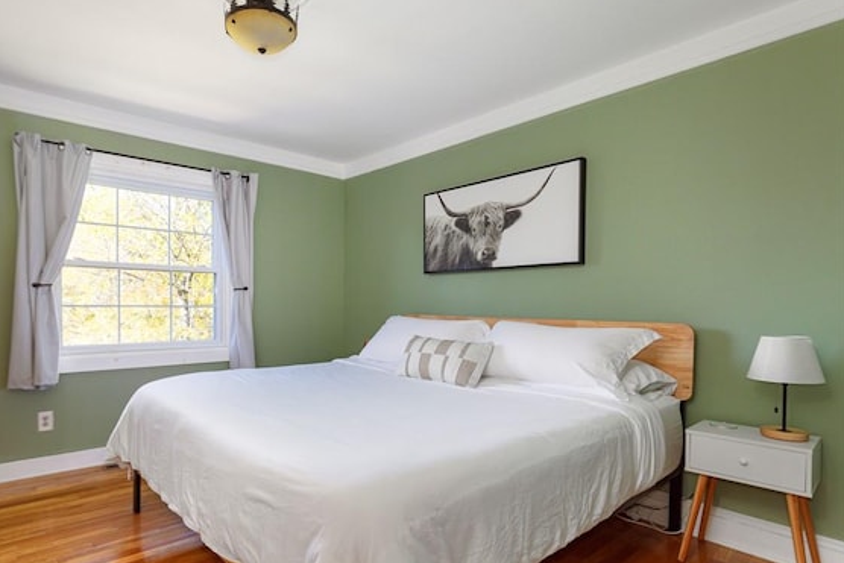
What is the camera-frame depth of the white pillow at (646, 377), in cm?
229.7
